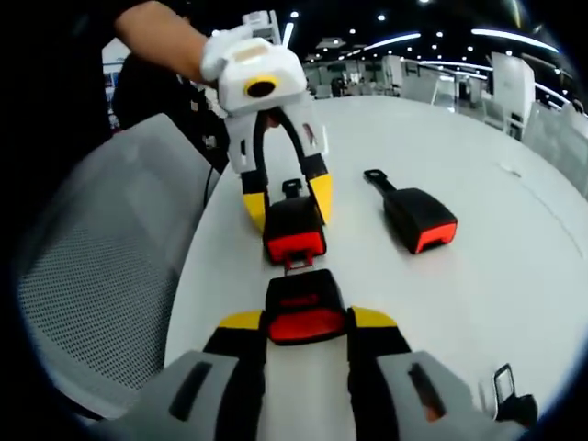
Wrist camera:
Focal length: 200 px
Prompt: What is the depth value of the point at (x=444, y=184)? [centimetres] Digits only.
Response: 21.8

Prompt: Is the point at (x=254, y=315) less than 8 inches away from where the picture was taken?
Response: Yes.

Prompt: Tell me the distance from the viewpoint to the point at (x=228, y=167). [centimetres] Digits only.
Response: 39.5

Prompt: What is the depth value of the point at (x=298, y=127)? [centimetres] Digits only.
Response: 17.0

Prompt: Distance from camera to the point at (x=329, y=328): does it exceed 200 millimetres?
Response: No.

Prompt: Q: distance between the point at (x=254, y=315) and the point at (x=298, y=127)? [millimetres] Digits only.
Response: 163

